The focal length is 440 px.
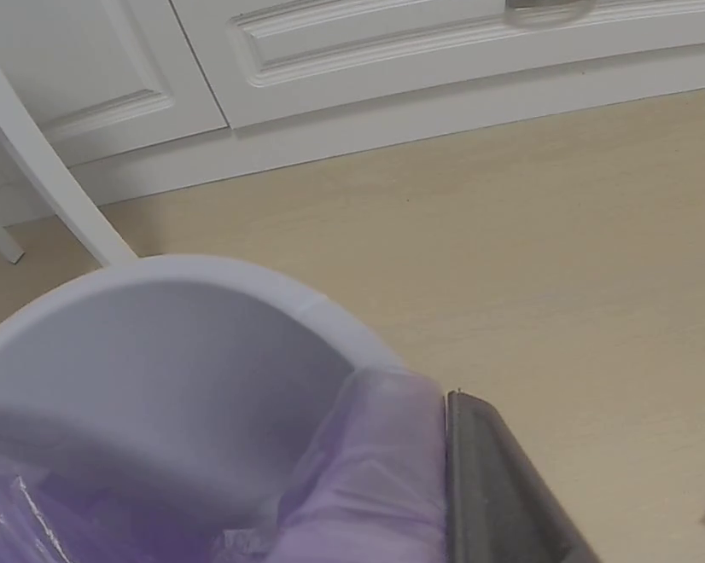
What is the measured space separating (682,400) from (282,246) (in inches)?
16.32

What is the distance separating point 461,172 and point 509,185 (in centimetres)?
6.2

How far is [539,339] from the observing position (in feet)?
1.161

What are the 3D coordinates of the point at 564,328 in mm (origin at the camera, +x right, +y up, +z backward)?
(176, -46, -350)

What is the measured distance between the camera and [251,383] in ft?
0.572

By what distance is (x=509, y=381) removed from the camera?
34.3cm

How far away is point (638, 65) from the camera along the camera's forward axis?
0.426 m

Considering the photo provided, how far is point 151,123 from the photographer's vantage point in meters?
0.520

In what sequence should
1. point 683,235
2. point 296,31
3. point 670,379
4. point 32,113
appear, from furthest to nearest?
point 32,113 → point 296,31 → point 683,235 → point 670,379

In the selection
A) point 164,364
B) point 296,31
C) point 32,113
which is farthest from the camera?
point 32,113

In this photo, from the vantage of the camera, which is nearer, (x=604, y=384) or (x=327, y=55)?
(x=604, y=384)

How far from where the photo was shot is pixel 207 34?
42.2 cm

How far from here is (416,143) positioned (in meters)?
0.538

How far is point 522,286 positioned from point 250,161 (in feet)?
1.265

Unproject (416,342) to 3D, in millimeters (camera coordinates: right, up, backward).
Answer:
(55, -54, -390)

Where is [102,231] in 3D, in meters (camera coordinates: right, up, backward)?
(-0.229, 0.036, -0.387)

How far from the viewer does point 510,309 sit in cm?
37.8

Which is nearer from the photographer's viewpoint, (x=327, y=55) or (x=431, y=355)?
(x=431, y=355)

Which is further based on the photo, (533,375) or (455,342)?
(455,342)

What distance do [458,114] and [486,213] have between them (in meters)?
0.148

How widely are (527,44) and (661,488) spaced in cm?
44.3

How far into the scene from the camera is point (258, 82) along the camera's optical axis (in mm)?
471

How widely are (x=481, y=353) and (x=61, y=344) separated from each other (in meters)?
0.300
